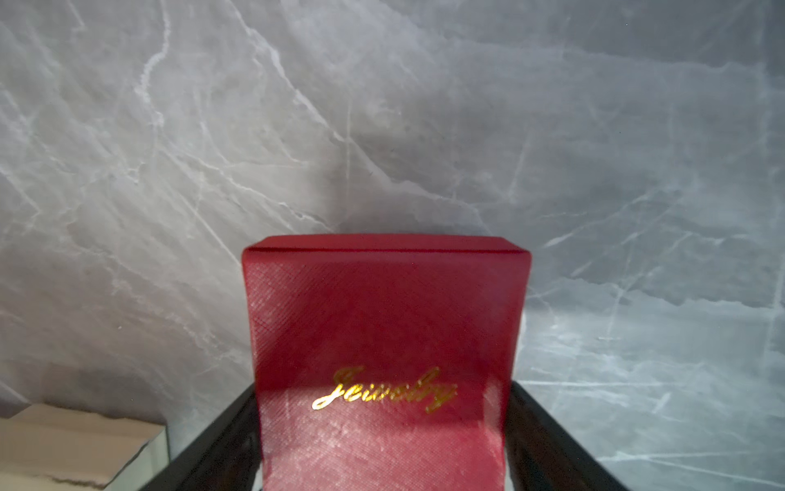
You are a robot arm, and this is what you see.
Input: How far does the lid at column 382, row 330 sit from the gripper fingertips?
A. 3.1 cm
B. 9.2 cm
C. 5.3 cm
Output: A.
